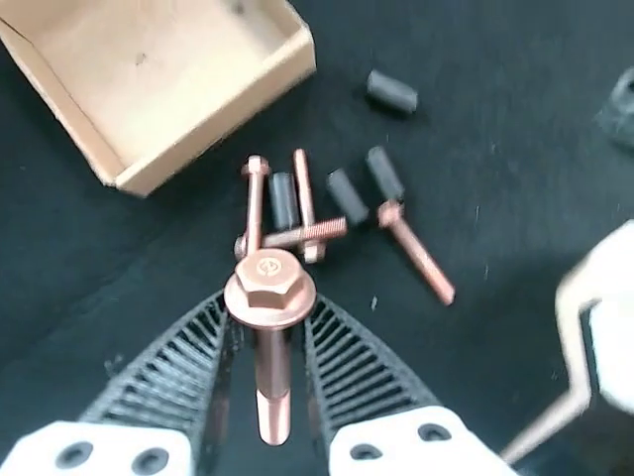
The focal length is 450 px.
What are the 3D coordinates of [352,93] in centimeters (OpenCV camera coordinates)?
(3.3, -9.7, 31.9)

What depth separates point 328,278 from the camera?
29.6 cm

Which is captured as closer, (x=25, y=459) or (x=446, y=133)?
(x=25, y=459)

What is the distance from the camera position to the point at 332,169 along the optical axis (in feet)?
1.017

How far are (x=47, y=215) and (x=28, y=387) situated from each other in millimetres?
113

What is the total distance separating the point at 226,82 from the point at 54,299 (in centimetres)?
18.7

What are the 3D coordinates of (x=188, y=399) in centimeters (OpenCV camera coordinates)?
(-2.2, 3.2, 8.5)

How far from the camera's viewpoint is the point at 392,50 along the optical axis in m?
0.323

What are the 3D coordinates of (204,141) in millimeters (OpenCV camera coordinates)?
(-68, -60, 301)

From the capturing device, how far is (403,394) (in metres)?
0.088

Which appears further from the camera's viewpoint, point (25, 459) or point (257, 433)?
point (257, 433)

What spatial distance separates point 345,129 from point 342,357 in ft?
0.785

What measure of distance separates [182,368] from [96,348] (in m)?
0.233

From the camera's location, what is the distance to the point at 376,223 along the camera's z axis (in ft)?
0.986

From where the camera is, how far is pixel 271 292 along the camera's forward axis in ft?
0.358

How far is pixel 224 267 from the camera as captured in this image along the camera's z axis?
0.986 ft

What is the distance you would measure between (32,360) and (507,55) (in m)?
0.382

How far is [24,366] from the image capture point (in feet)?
0.961

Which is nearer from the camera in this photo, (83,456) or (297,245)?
(83,456)

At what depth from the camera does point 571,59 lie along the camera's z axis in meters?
0.315
